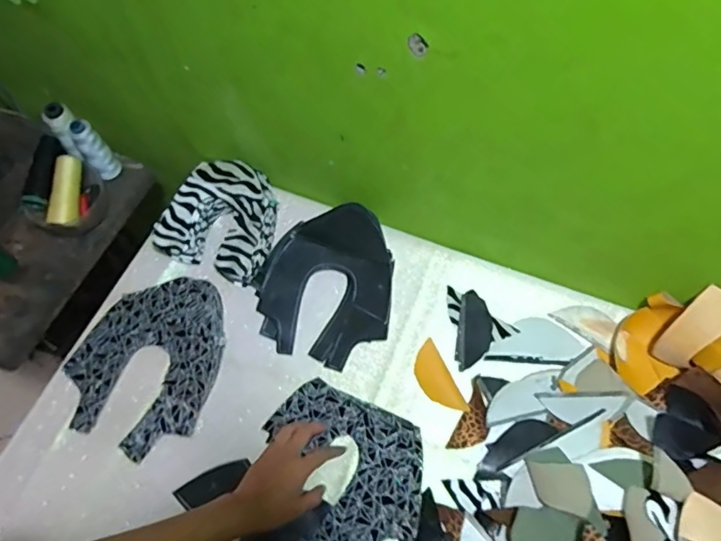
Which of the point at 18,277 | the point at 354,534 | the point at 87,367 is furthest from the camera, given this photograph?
the point at 18,277

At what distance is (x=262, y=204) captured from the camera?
2.434 feet

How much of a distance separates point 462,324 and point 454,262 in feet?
0.320

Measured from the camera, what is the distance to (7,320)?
736 millimetres

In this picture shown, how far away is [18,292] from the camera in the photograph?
0.746 metres

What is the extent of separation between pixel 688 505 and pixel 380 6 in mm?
577

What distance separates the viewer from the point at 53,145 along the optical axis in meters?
0.792

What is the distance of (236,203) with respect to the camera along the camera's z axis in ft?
2.436

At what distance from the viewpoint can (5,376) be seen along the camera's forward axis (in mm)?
1416

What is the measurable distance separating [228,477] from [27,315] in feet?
1.289

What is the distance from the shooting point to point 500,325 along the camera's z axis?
71.6 centimetres

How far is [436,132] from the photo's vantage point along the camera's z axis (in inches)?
22.78

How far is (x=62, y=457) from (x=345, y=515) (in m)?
0.366

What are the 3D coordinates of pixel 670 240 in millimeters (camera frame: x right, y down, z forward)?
(360, -34, 613)

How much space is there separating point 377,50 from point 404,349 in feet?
1.259

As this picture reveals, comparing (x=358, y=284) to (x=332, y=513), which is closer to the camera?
(x=332, y=513)

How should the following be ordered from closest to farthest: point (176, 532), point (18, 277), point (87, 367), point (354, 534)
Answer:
point (176, 532) → point (354, 534) → point (87, 367) → point (18, 277)

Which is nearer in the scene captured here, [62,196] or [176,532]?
[176,532]

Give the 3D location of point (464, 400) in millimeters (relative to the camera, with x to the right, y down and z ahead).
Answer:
(135, 170, 677)

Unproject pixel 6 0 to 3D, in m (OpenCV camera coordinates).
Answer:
(-0.492, -0.376, 0.691)

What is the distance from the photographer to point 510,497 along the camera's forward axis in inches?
24.23

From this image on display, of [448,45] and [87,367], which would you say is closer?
[448,45]

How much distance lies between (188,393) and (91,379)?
0.133 meters
